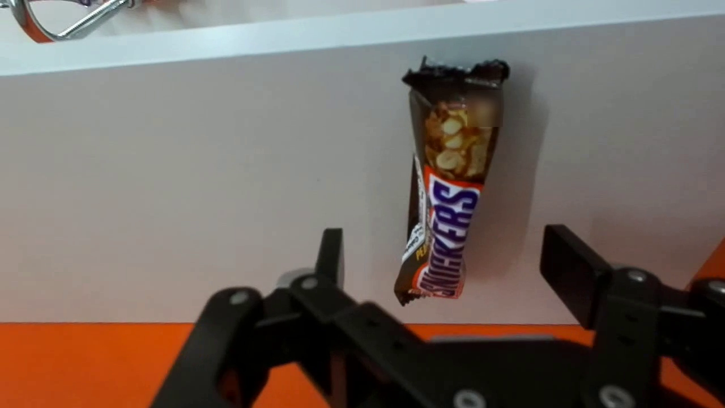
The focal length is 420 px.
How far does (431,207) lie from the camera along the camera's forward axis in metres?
0.16

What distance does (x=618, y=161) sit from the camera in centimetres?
17.2

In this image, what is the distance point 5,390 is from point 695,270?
1.442 ft

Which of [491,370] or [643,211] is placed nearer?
[491,370]

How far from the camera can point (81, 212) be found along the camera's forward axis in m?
0.21

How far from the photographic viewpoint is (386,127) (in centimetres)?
16.5

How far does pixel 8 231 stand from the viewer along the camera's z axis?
0.762 feet

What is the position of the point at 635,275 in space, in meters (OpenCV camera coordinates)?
(0.076, 0.020, 0.117)

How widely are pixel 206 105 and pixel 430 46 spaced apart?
0.290 ft

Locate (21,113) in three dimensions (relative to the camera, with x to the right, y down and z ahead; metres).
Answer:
(-0.141, -0.038, 0.171)

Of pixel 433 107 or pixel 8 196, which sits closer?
pixel 433 107

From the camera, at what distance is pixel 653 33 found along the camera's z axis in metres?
0.13

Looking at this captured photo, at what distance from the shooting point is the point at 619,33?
0.13 meters

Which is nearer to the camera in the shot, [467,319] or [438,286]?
[438,286]

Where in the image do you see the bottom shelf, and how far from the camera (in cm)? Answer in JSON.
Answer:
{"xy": [226, 170], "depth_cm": 18.8}

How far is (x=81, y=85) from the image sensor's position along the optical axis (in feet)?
0.52

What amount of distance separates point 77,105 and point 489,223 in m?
0.19

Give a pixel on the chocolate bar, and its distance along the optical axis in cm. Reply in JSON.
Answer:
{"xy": [450, 187], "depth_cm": 15.1}

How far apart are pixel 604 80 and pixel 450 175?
0.06 meters
